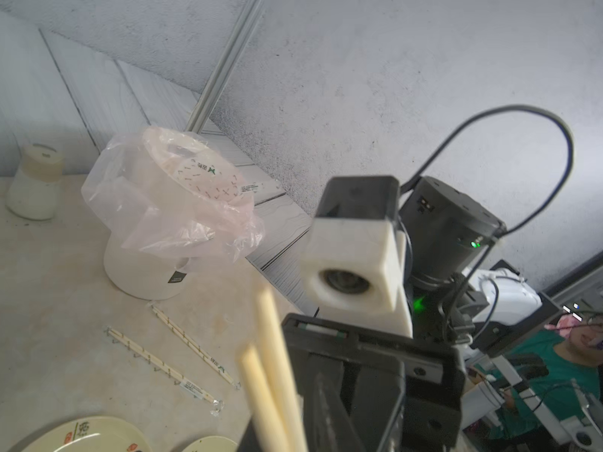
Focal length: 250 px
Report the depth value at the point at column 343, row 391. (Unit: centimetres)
12.0 cm
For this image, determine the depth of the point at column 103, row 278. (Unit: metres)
0.422 m
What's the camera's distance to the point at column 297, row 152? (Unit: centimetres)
74.0 cm
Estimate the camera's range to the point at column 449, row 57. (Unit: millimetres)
601 mm
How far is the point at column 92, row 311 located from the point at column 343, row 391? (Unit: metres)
0.436 m
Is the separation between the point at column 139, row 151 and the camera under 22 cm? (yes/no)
No
